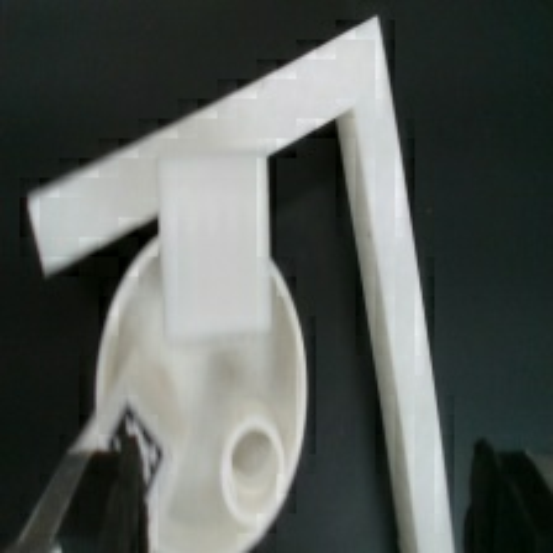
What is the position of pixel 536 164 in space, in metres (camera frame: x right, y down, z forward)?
(0.159, -0.038, 0.242)

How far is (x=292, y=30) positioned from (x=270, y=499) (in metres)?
0.14

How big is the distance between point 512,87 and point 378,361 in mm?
124

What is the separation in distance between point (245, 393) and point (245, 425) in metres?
0.02

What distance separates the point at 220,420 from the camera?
0.22m

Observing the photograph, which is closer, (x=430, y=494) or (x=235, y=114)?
(x=235, y=114)

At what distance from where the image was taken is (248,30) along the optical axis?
0.21 m

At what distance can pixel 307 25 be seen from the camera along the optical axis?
21.6cm

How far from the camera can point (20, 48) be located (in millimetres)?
196

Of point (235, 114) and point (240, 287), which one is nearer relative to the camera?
point (240, 287)

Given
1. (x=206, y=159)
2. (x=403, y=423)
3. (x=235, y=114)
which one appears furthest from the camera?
(x=403, y=423)

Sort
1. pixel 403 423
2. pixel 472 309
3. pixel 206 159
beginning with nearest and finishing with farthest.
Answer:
pixel 206 159, pixel 403 423, pixel 472 309

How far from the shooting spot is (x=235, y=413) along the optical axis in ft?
0.71

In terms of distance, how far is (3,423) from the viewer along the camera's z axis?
0.21 metres

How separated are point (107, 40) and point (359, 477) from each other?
0.20 meters

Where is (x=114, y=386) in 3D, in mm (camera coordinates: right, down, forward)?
(-75, 29, 177)

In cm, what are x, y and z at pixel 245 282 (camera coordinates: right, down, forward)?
(-1.2, 0.2, 12.8)

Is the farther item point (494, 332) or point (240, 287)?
point (494, 332)

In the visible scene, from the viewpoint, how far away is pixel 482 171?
0.24 metres

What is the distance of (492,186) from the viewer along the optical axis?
0.785 feet

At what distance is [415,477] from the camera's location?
0.692ft

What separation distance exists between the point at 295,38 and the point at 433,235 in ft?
0.35

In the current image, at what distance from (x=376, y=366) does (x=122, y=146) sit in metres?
0.16
